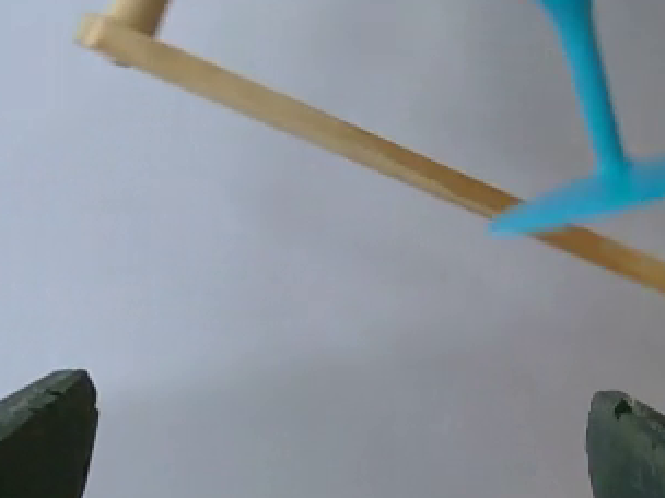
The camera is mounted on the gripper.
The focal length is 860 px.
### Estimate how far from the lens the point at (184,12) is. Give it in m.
0.675 metres

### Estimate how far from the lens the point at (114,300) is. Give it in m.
0.680 metres

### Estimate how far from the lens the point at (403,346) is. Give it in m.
0.714 metres

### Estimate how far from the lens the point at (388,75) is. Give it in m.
0.699 metres

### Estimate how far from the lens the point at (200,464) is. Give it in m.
0.697 metres

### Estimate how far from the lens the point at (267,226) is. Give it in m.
0.693 metres

